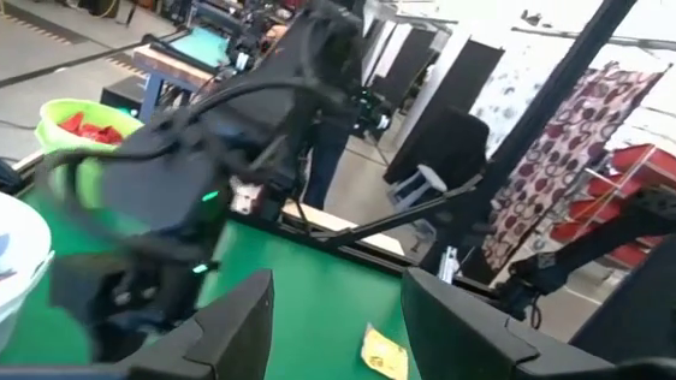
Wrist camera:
Q1. open gripper how much for the yellow packet at column 385, row 356? Tell me briefly.
A1. Probably around 7.8 centimeters.

Q2. I want to know how far the lime green bucket at column 57, row 114 is from the camera. Answer in a sentence.
A2. The camera is 56.4 centimeters from the lime green bucket at column 57, row 114.

Q3. Tell me the distance from the camera to the yellow packet at column 385, row 356. Answer in a sentence.
A3. Its depth is about 58.1 centimeters.

